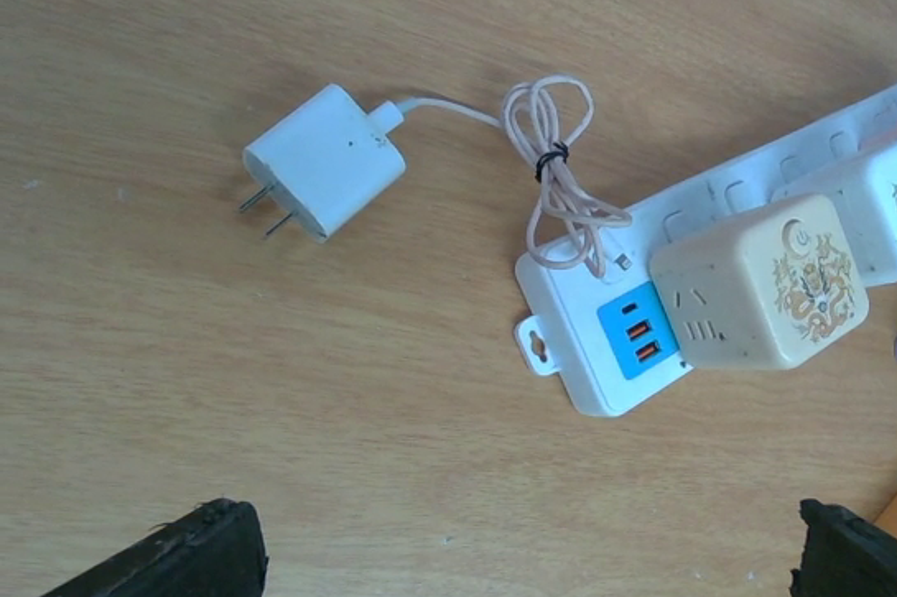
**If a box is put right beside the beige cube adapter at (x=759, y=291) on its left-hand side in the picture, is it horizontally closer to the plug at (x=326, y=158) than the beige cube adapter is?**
Yes

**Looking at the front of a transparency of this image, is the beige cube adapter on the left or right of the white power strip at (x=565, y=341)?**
Right

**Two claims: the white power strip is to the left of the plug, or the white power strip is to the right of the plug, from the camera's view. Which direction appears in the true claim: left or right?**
Right

